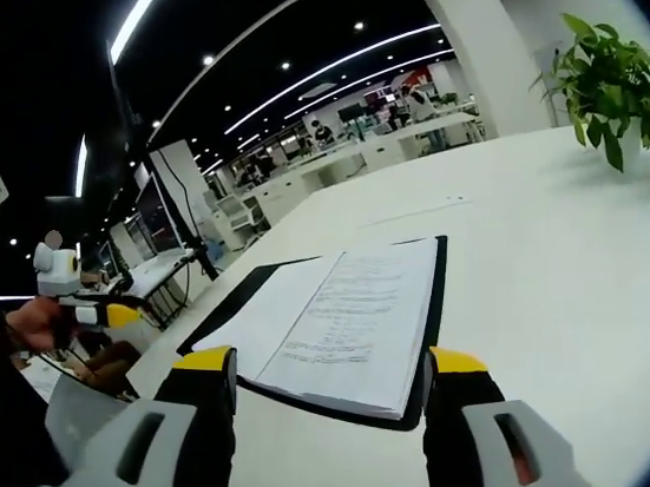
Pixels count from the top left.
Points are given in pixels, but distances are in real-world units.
The distance of the spot at pixel (188, 341) from the spot at pixel (214, 153) is about 233 inches.
Along the camera's viewing axis, the spot at pixel (533, 190) is 15 inches out.
Judging by eye, the spot at pixel (188, 341) is 18 inches from the camera.
Out of the spot at pixel (431, 393) and the spot at pixel (392, 157), closest to the camera is the spot at pixel (431, 393).
The depth of the spot at pixel (214, 153) is 210 inches.
The spot at pixel (291, 333) and the spot at pixel (398, 387) differ in depth, and the closer of them is the spot at pixel (398, 387).
